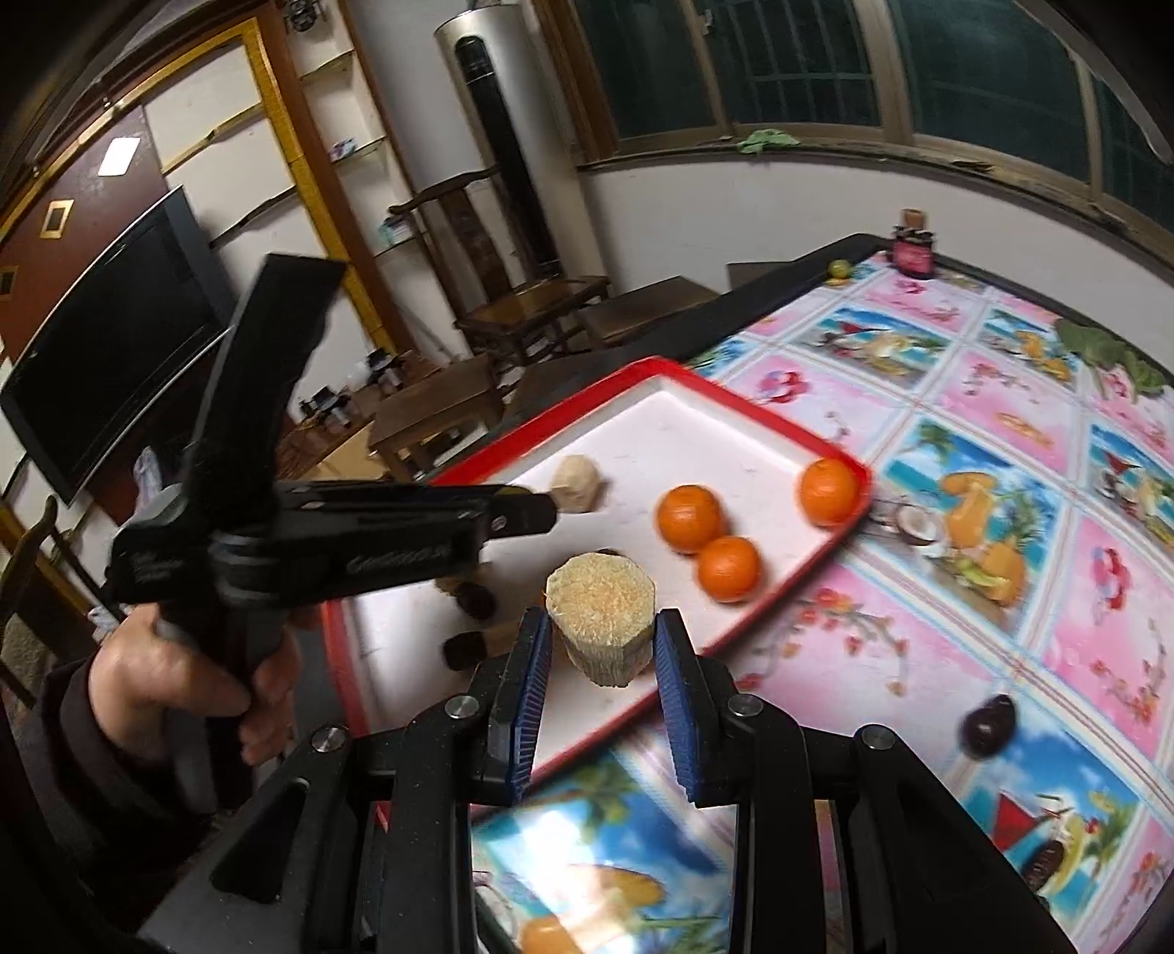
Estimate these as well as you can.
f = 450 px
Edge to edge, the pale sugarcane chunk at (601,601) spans 27 millimetres.
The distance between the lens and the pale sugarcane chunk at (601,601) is 120 millimetres.
